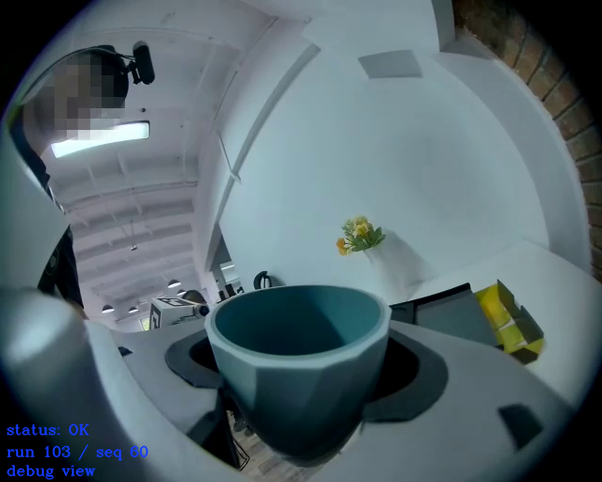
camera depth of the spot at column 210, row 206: 1.907 metres.
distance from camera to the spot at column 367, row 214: 0.570 metres.
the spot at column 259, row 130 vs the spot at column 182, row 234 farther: The spot at column 182, row 234.
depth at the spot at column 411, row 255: 0.477 metres.
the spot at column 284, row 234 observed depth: 0.966 metres.
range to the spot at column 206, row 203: 2.039 metres.
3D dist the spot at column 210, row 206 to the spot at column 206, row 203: 0.238 metres.
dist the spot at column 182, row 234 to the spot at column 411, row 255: 5.498 metres.
